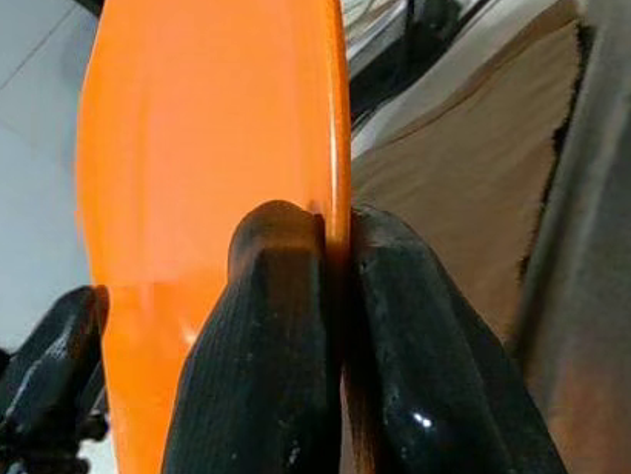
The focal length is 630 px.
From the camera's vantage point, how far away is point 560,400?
0.679 feet

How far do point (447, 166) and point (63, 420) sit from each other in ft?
0.735

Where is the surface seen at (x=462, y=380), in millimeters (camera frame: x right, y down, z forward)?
(14, 14, 64)

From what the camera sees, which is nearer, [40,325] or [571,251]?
[571,251]

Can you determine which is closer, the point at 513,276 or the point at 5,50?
the point at 513,276

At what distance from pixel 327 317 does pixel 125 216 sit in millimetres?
196

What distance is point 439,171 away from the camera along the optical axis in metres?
0.340

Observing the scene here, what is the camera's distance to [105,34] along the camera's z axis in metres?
0.243

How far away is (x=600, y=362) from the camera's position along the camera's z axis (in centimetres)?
21.7

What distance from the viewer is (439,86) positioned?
0.433 metres

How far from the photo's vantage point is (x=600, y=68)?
0.891 ft

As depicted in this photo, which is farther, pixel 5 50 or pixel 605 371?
pixel 5 50

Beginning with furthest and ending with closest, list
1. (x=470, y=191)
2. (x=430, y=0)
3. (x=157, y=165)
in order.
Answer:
(x=430, y=0) > (x=470, y=191) > (x=157, y=165)

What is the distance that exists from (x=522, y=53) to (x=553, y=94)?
0.058m

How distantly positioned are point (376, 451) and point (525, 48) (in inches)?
12.08

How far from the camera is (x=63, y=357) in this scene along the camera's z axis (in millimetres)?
262

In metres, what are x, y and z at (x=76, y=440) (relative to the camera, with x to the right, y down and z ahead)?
(-0.108, 0.091, 0.280)

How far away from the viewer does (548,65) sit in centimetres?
30.0

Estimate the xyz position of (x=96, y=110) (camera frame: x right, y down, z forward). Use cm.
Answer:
(-9.9, -5.7, 26.7)

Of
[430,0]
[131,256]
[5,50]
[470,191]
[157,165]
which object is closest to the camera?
[157,165]

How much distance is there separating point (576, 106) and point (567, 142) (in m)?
0.020

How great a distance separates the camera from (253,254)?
3.02 inches
